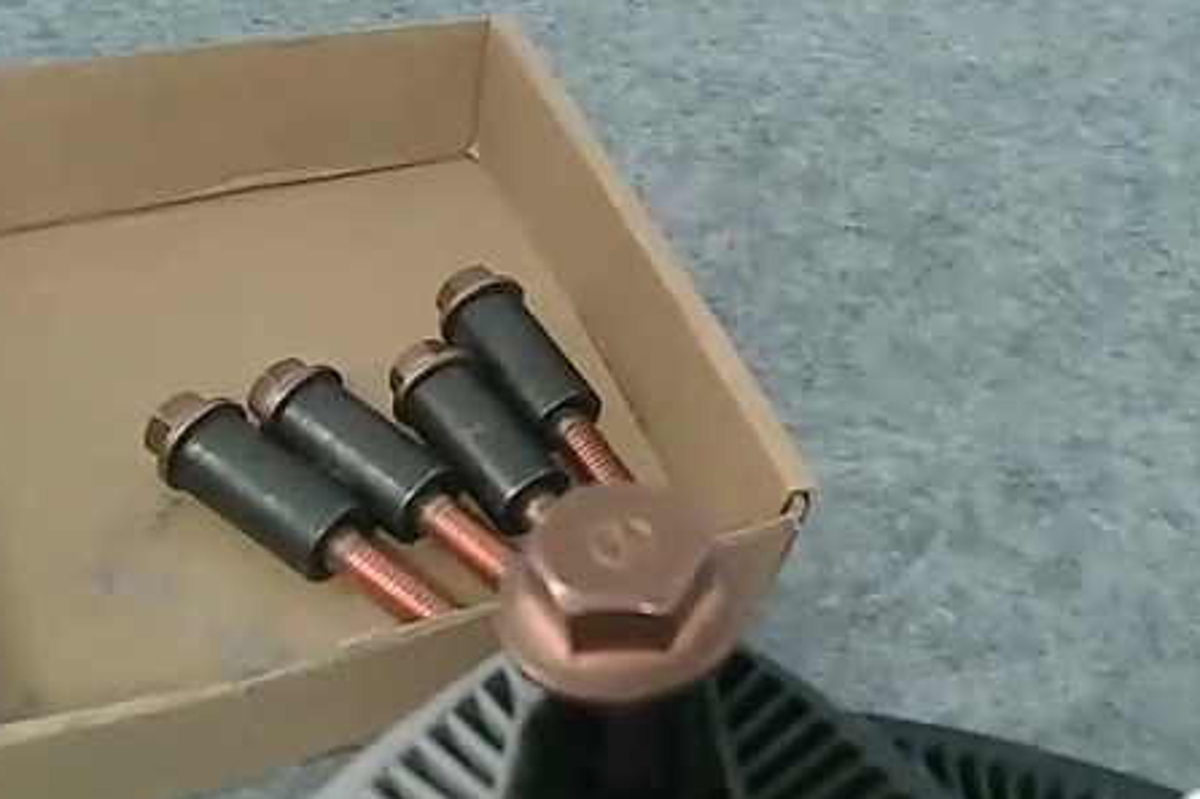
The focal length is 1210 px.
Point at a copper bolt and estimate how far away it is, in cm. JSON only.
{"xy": [620, 614], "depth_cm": 10.9}
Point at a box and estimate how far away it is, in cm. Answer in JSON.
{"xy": [125, 232], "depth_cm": 31.6}
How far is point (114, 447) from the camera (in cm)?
27.7
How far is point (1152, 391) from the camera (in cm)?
34.3
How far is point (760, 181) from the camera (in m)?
0.37
